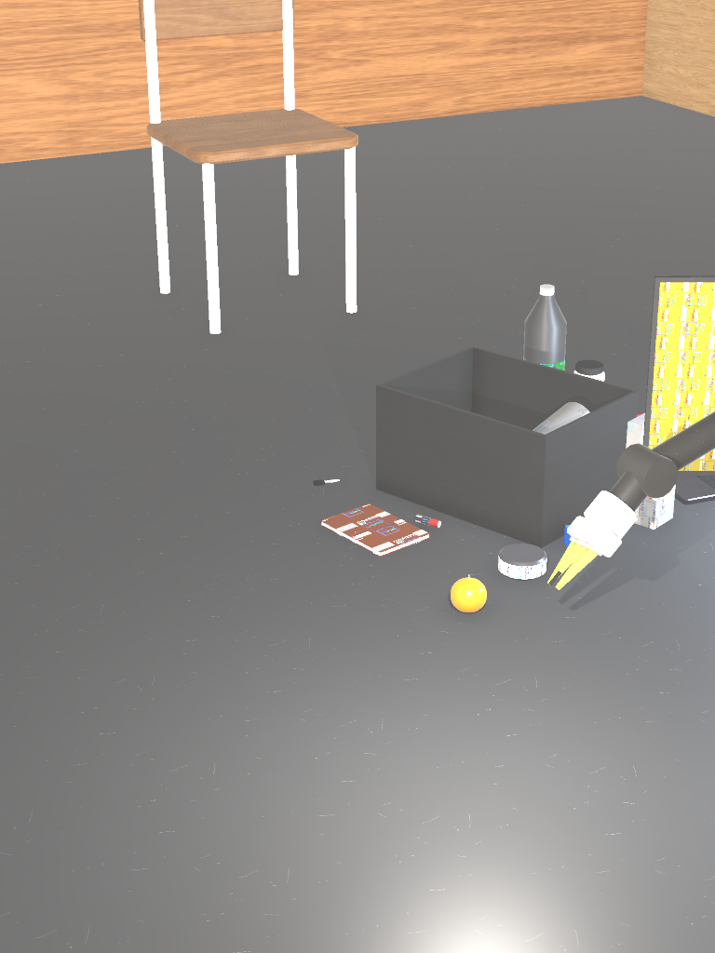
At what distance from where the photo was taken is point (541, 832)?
85.40 inches

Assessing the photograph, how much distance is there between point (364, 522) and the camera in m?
3.036

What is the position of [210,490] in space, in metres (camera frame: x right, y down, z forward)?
(-0.289, 0.028, 3.196)

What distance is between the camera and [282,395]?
3.677 m

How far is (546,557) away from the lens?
2.848 meters

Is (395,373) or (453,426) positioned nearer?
(453,426)

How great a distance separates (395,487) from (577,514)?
0.369m

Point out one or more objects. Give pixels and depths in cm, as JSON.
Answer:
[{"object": "can", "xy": [522, 561], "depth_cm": 282.6}]

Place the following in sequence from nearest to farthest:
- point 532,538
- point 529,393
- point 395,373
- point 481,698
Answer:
point 481,698
point 532,538
point 529,393
point 395,373

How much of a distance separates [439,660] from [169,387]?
1.366 metres

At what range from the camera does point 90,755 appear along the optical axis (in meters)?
2.347

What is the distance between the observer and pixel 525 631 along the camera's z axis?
105.13 inches

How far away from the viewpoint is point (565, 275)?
4.518 meters

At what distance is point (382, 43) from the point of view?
631.2 cm

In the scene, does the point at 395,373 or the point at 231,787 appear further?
the point at 395,373

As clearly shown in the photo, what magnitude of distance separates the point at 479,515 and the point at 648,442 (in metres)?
0.344

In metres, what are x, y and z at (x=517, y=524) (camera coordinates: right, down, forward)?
(0.293, 0.088, 2.974)

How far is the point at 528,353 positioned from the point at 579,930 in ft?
5.388
